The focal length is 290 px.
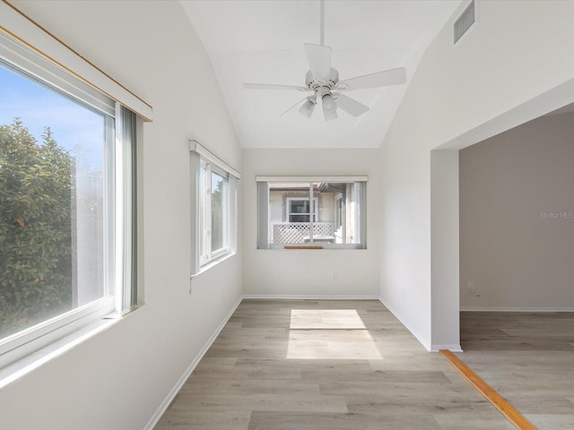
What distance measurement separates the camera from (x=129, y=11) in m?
1.61

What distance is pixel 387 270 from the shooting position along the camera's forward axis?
14.2 feet

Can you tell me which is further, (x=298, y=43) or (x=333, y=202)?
(x=333, y=202)

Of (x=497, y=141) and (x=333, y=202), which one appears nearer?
(x=497, y=141)

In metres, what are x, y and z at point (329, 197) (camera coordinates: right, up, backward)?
(0.72, 0.30, -5.00)

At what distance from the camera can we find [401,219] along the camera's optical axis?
12.3 feet

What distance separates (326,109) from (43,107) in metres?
1.87

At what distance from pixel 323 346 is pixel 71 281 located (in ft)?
7.80

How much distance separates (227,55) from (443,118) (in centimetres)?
219

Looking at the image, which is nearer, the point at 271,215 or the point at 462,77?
the point at 462,77

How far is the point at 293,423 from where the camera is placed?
1.91m

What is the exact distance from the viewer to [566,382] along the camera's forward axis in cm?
233

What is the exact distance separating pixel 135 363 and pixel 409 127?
345 centimetres

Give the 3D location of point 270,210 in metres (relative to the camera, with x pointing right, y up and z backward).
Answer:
(-0.28, 0.08, -4.96)

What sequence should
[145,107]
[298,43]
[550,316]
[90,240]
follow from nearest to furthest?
[90,240] → [145,107] → [298,43] → [550,316]

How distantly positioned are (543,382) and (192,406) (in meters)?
2.71

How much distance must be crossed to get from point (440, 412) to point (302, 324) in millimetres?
1809

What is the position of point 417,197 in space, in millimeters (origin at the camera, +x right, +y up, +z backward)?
(1428, 191, -3217)

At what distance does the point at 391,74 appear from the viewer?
2.02 m

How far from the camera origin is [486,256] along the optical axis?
4.02m

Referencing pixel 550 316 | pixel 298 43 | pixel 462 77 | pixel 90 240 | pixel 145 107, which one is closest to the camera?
pixel 90 240

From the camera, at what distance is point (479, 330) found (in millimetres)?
3395

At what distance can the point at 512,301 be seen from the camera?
159 inches
